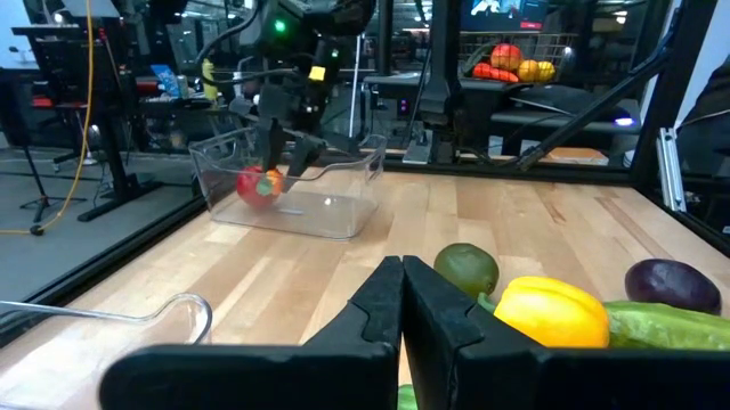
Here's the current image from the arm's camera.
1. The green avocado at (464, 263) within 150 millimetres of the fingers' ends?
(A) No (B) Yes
(A)
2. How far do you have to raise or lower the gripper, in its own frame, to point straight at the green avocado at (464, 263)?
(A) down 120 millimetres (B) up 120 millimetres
(A)
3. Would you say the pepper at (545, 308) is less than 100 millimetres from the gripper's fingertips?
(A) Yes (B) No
(B)
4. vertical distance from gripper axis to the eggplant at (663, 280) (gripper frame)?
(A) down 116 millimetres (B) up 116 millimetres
(A)
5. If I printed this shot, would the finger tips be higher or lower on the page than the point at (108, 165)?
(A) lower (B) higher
(A)
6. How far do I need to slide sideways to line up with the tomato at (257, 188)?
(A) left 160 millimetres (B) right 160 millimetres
(A)
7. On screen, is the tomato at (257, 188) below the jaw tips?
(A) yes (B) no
(B)
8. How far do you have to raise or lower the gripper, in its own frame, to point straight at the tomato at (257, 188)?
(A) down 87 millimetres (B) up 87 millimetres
(A)
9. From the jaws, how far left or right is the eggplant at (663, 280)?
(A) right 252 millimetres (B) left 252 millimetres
(A)
